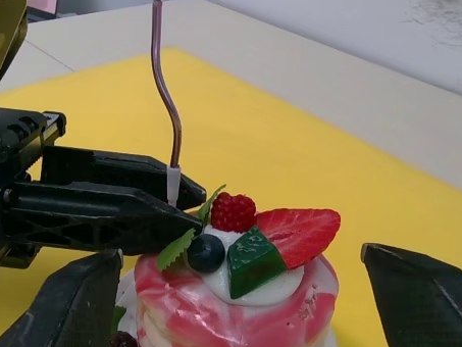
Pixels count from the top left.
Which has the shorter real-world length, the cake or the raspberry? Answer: The raspberry
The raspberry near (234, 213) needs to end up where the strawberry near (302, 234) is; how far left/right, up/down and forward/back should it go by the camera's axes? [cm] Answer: 2.6cm right, 0.8cm down and 0.5cm back
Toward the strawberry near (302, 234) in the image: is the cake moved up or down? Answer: Up
